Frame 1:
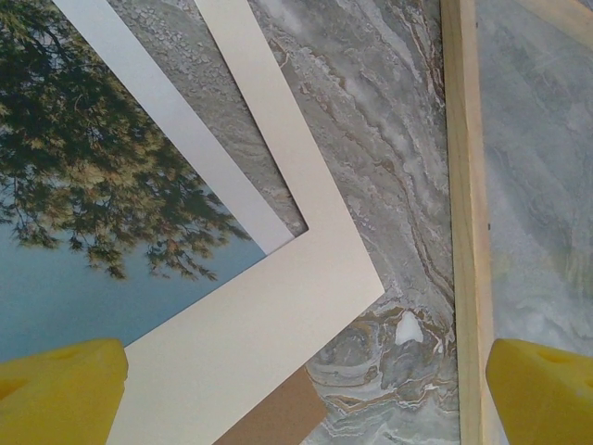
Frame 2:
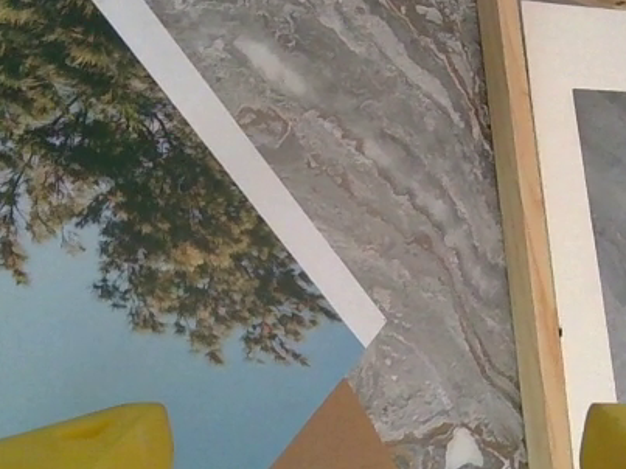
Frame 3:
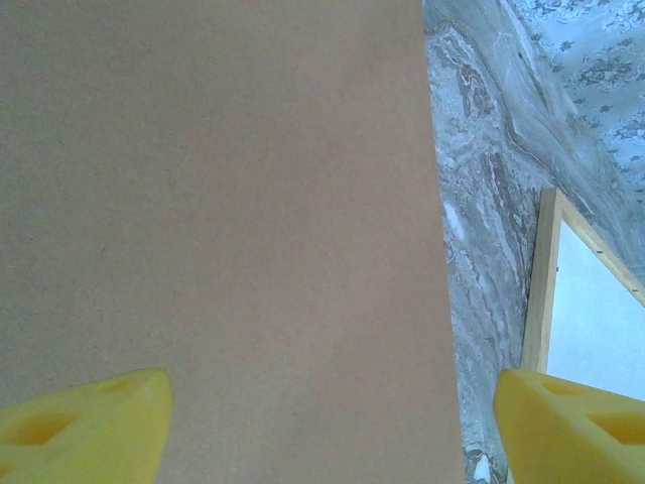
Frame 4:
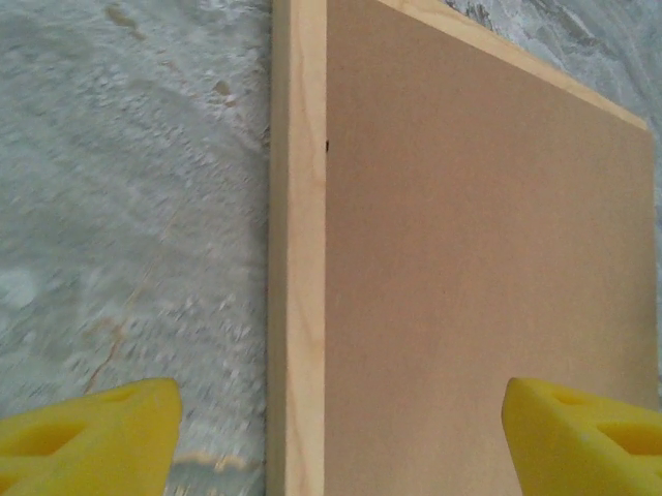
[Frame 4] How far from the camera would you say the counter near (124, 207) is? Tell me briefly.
Close to 118 mm.

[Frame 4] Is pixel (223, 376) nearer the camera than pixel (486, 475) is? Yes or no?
yes

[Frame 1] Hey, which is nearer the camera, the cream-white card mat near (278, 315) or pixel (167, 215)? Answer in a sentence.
Pixel (167, 215) is closer.

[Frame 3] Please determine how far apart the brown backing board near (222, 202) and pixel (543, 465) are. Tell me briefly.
About 151 mm apart.

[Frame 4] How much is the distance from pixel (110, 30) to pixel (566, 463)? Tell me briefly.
About 154 mm apart.

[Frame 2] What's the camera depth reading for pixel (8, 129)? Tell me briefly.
Depth: 191 mm.

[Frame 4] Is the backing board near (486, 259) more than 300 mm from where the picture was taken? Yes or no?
no

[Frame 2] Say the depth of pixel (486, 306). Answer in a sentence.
I'd say 279 mm.

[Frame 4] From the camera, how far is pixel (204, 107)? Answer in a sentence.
The depth is 133 mm.

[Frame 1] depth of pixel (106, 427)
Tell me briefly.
Around 86 mm.

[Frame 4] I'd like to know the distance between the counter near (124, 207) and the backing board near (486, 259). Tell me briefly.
Somewhere around 160 mm.

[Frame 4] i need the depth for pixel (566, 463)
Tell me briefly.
68 mm from the camera.

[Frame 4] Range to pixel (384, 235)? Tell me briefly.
About 166 mm from the camera.

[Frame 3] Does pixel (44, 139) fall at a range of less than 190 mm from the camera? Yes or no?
yes

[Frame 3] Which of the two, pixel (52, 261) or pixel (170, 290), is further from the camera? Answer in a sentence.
Pixel (170, 290) is further away.

